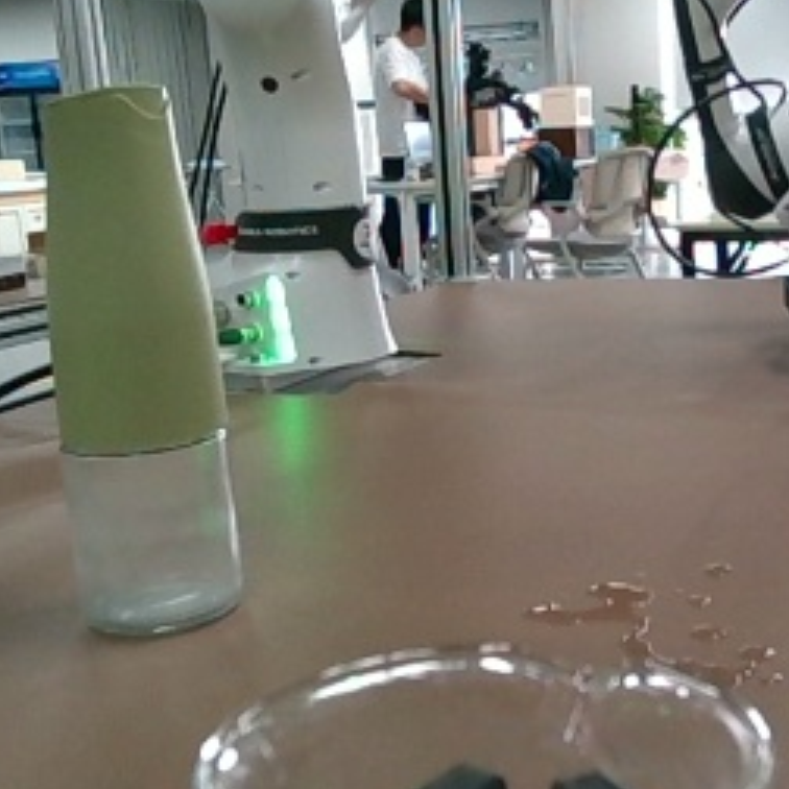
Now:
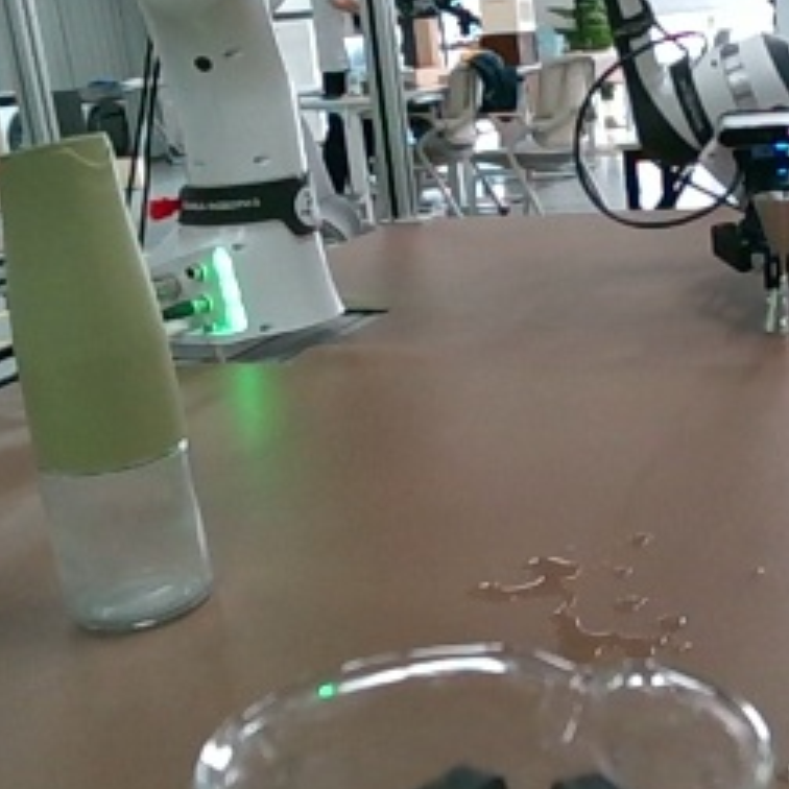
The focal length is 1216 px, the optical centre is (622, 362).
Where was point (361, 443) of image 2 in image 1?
[410, 469]
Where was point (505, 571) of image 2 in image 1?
[567, 595]
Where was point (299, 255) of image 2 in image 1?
[354, 288]
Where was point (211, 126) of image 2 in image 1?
[273, 150]
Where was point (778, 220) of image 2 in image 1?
out of view
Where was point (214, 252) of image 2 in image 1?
[267, 279]
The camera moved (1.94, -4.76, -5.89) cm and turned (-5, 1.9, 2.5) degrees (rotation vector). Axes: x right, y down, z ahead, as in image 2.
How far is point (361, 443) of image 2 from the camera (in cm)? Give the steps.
Same point in image 1: (410, 469)
Lens distortion: small
With the camera's turn undone = (410, 469) rotated by (5, -1.9, -2.5) degrees = (372, 373)
Shift in y = 373 - 443 = -70 px
Pixels from centre = 373 - 362 = 11 px
Depth = (focal length × move down - pixels from centre × move ahead) / shift = (1216 × (-4.76) - 11 × (-5.89)) / (-70) = (-5788.16 - (-64.79)) / (-70) = -5723.37 / (-70) = 81.8 cm
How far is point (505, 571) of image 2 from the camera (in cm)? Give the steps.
Same point in image 1: (567, 595)
Lens distortion: small
With the camera's turn undone = (567, 595) rotated by (5, -1.9, -2.5) degrees = (535, 490)
Shift in y = 490 - 571 = -81 px
Pixels from centre = 490 - 362 = 128 px
Depth = (focal length × move down - pixels from centre × move ahead) / shift = (1216 × (-4.76) - 128 × (-5.89)) / (-81) = (-5788.16 - (-753.92)) / (-81) = -5034.24 / (-81) = 62.2 cm
